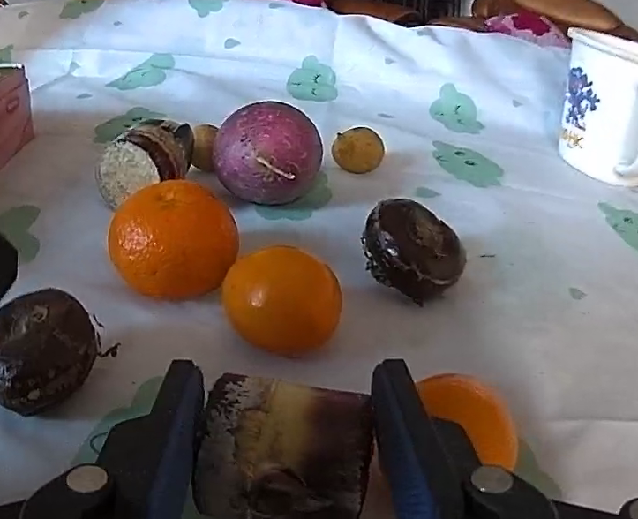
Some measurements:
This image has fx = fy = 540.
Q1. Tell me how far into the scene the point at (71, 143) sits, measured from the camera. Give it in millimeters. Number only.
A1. 305

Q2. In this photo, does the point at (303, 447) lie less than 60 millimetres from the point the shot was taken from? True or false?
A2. false

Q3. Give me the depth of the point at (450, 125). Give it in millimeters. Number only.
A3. 402

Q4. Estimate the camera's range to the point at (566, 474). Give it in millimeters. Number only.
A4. 142

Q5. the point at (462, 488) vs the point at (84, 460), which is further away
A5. point at (84, 460)

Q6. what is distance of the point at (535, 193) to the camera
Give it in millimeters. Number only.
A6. 308

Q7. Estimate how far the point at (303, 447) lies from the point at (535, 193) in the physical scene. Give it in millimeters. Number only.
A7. 253

